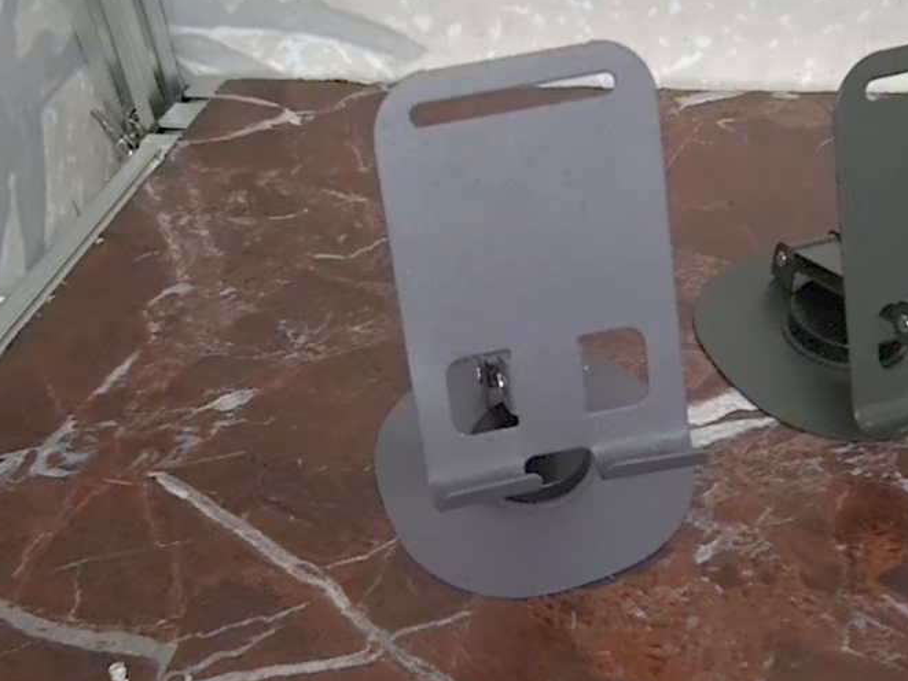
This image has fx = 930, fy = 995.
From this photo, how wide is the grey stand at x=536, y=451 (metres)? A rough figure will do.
Just about 0.06 metres.

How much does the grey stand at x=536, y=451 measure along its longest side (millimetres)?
Around 115 millimetres long.

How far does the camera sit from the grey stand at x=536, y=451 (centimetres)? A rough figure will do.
20 centimetres or so.

